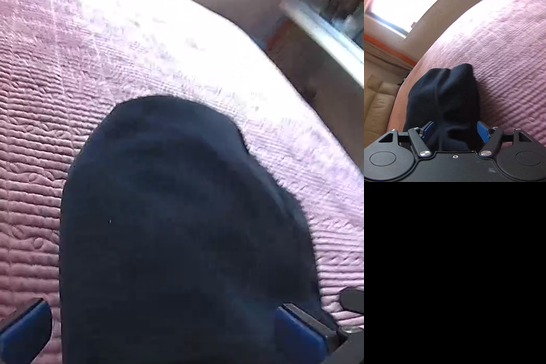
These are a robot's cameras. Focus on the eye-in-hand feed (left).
Query: which of point (215, 41) and point (283, 19) does the camera see from farther away
a: point (283, 19) b: point (215, 41)
Result: a
Query: Say how much deeper point (331, 222) sits than point (34, 192).
a: 0.40 meters b: 0.26 meters
Result: b
Query: What is the distance between point (331, 222) and point (285, 51), measured point to point?
a: 1.31 meters b: 2.01 meters c: 0.85 meters d: 0.56 meters
Result: b
Query: How far from the camera would you say point (277, 39) is?
a: 2.27 meters b: 1.60 meters
Result: a
Query: does the camera sit more than 4 meters from point (272, 0)
a: Yes b: No
Result: b
